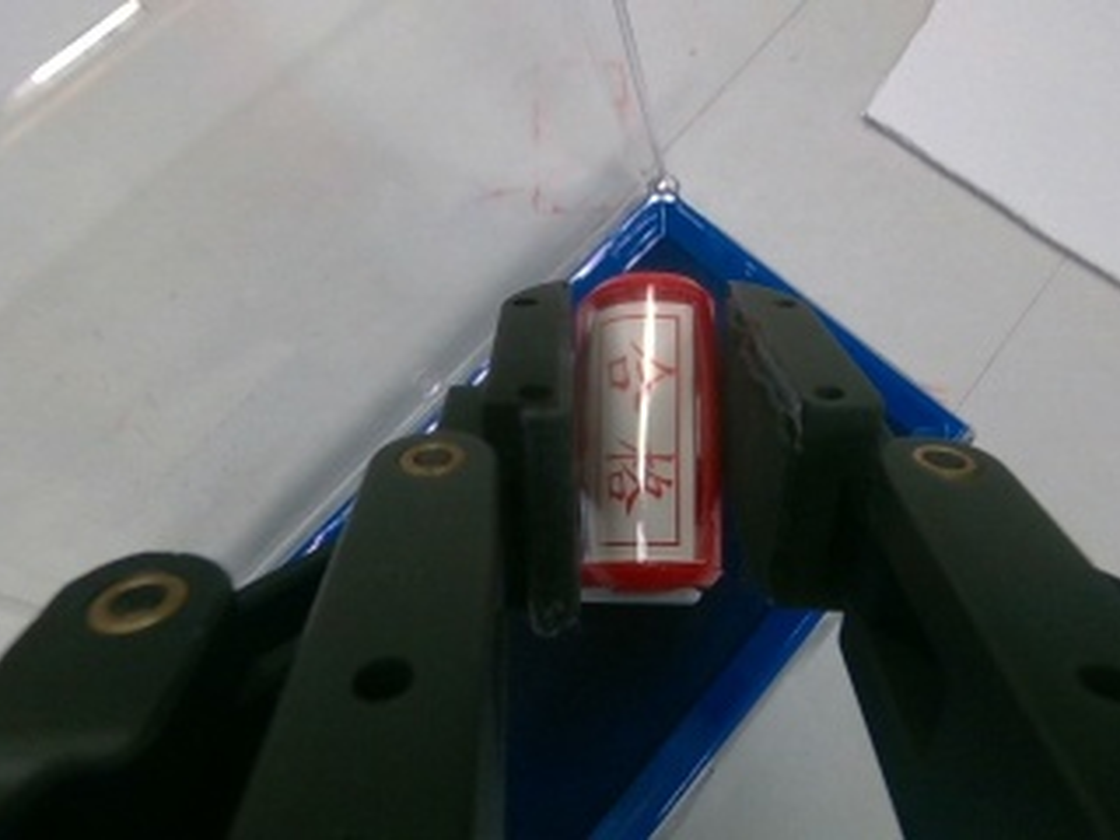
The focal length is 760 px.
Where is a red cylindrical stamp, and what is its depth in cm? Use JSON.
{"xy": [649, 355], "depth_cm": 10.6}
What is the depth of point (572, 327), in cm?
10.5
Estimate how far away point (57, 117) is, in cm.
18.4
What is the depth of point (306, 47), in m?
0.191
